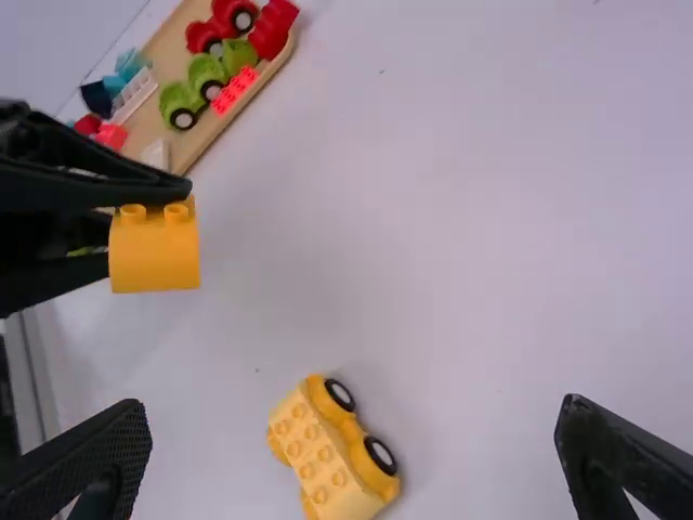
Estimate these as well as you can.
Is the arm lined up on the block at (x=153, y=241), give or take 2in? True or false?
=> false
How far ahead along the tool axis is the block at (x=153, y=241) from the TCP? No need to be exact.
=> 3in
